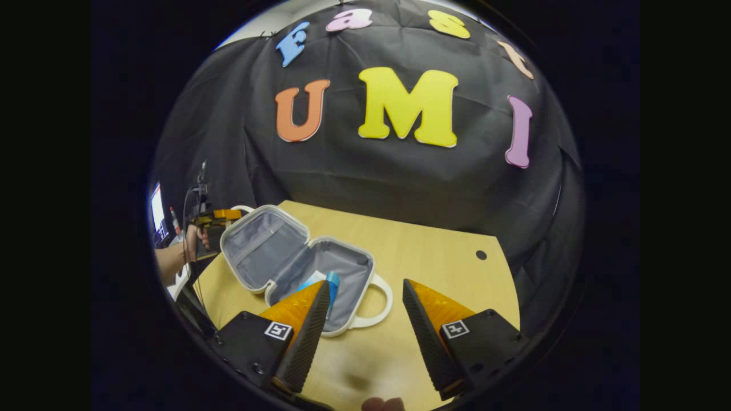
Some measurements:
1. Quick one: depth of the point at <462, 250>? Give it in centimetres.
around 60 cm
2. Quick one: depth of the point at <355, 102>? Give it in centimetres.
around 57 cm
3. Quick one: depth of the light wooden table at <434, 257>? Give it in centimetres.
around 58 cm
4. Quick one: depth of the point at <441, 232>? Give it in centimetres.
around 70 cm
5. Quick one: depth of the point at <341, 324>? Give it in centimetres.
around 35 cm
